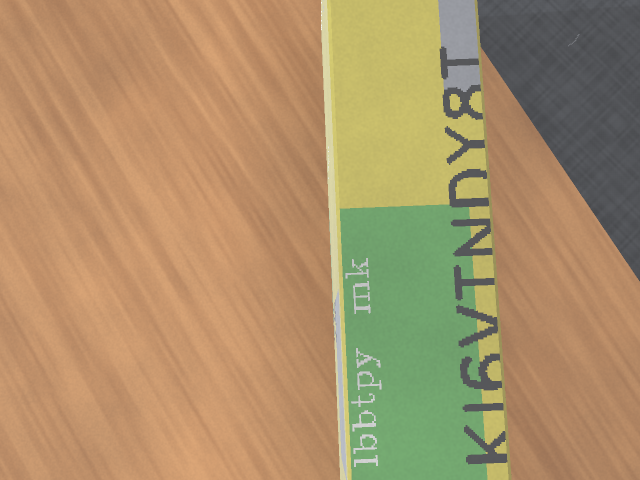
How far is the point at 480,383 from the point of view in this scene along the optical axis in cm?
17.4

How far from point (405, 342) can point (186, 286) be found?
11.3 cm

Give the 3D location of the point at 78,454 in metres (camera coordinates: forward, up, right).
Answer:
(0.261, -0.069, -0.077)

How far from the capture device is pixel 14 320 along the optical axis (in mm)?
268

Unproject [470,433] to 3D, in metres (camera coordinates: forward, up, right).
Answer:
(0.173, -0.041, 0.032)

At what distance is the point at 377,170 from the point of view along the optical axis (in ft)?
0.594

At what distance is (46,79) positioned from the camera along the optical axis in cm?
28.0

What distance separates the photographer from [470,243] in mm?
179

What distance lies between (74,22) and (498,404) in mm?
198

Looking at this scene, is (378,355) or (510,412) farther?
(510,412)

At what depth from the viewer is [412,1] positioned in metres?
0.187

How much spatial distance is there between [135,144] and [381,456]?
15.0cm

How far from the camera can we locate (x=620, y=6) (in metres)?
0.285

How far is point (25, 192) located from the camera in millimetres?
274

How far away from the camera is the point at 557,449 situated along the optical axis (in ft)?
0.858

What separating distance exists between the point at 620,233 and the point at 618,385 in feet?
0.165

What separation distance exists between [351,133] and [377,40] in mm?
23

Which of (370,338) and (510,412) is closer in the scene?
(370,338)

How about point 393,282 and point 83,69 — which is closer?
point 393,282

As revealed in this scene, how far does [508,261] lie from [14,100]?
0.176 metres

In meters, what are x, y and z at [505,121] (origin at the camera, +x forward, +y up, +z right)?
(0.277, 0.040, 0.063)
